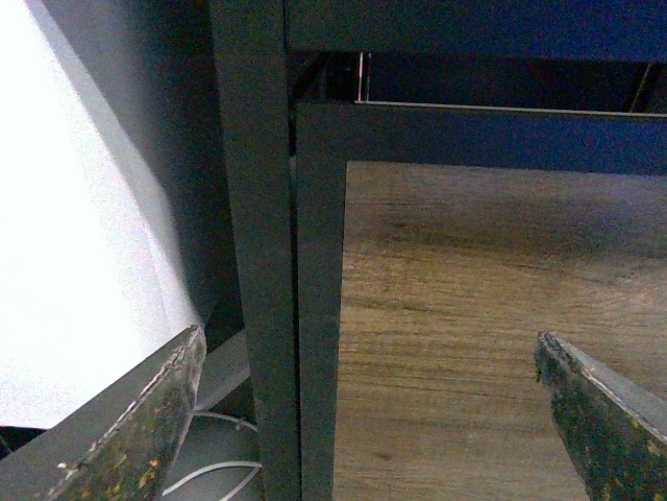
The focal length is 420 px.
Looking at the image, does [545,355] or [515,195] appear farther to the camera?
[515,195]

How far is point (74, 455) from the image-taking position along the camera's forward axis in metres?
0.061

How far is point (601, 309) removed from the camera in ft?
0.872

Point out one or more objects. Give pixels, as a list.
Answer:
- shelf leg (254, 261)

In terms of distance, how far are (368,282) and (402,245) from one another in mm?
35

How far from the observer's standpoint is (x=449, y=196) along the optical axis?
9.13 inches

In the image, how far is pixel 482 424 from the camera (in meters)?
0.338

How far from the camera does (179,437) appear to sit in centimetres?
8.9

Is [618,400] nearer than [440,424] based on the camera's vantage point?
Yes

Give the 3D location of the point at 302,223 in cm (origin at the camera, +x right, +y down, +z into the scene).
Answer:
(-1.8, -1.8, 24.4)

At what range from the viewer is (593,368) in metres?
0.082

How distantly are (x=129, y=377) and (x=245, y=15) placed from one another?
0.161m

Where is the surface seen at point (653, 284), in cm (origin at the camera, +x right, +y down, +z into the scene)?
(19.7, 1.8, 25.2)

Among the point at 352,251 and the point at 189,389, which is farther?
the point at 352,251

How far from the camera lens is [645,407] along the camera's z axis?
0.236ft

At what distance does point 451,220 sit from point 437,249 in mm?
22

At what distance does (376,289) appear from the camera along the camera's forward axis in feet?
0.897

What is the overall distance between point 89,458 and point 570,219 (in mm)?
250
